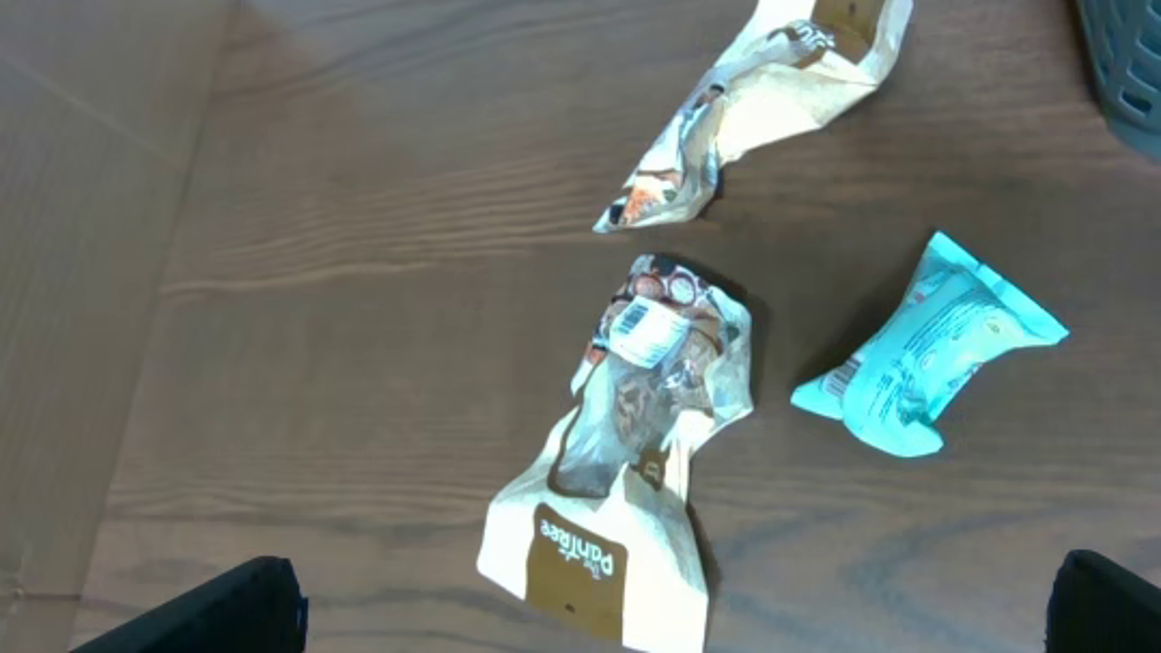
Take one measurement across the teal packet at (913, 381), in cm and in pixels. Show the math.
Physical size ≈ 11.4 cm
Endpoints: (861, 439), (1004, 280)
Size in the image = √((1004 − 861)² + (439 − 280)²) = 214 px
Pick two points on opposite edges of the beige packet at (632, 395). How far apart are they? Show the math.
Physical size ≈ 22.3 cm
Endpoints: (585, 630), (660, 257)
Size in the image = √((660 − 585)² + (630 − 257)²) = 380 px
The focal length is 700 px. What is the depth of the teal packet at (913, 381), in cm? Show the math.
Depth = focal length × physical size ÷ size in the image = 700 × 11.4 ÷ 214 = 37.3 cm
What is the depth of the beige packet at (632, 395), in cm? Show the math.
Depth = focal length × physical size ÷ size in the image = 700 × 22.3 ÷ 380 = 41.1 cm
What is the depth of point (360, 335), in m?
0.528
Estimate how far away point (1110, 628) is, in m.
0.079
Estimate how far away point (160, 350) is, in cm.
59.7
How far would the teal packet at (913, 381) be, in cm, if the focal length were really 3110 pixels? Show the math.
Depth = focal length × physical size ÷ size in the image = 3110 × 11.4 ÷ 214 = 165.7 cm
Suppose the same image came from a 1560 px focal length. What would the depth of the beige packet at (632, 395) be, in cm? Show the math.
Depth = focal length × physical size ÷ size in the image = 1560 × 22.3 ÷ 380 = 91.5 cm
